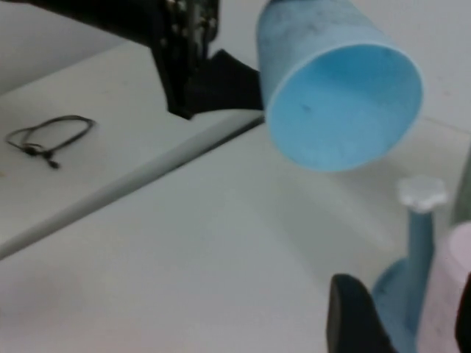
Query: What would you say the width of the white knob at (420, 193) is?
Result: 0.034 m
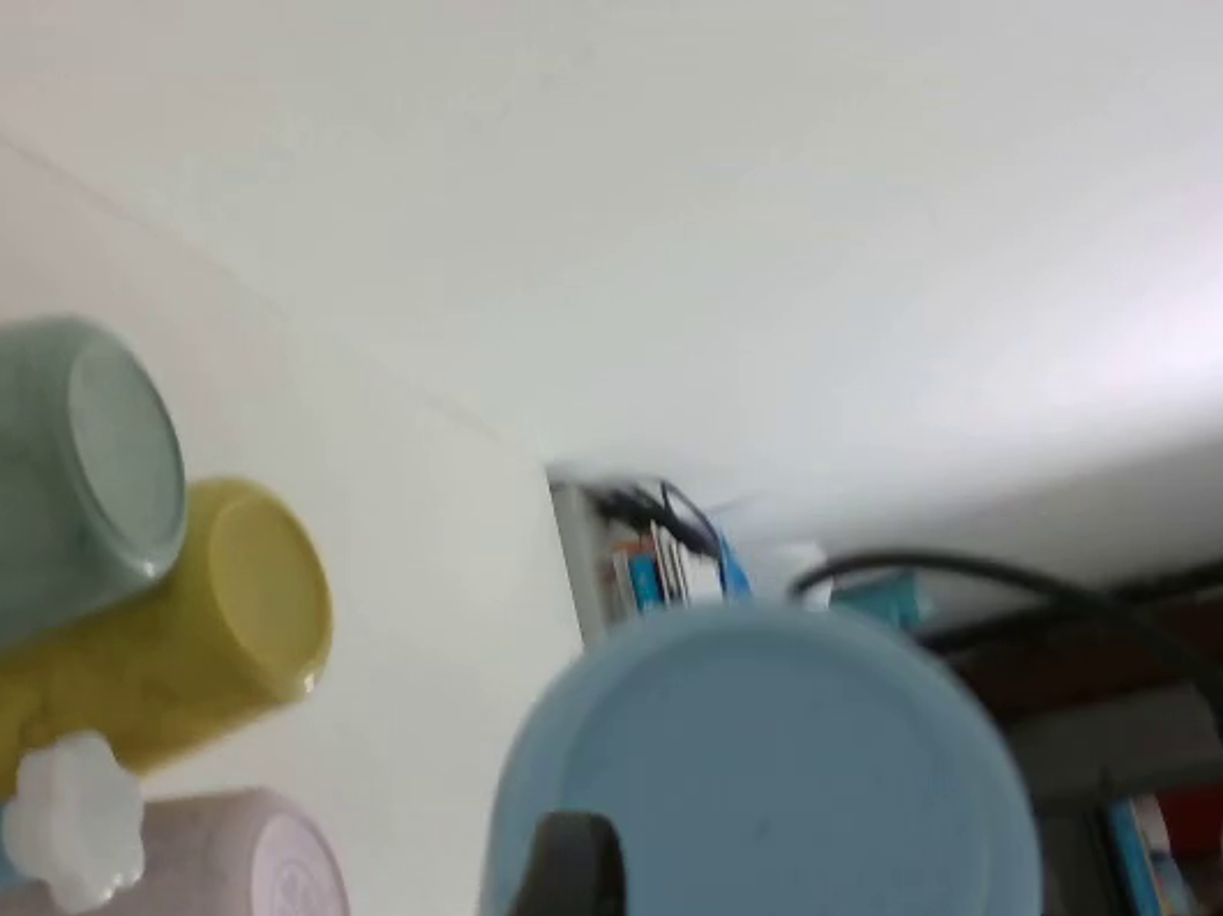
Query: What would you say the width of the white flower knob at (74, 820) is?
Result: 0.028 m
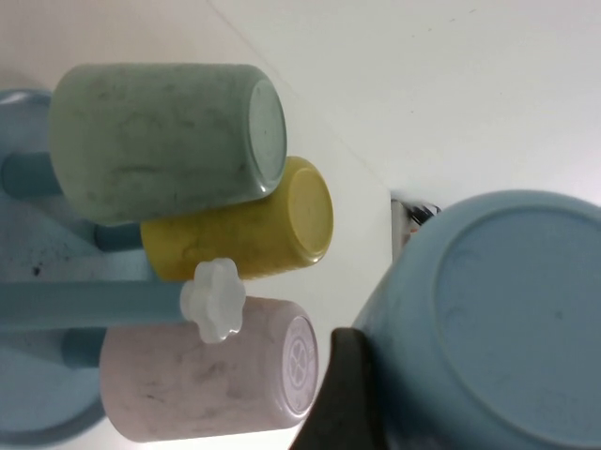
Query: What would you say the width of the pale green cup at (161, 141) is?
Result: 0.066 m
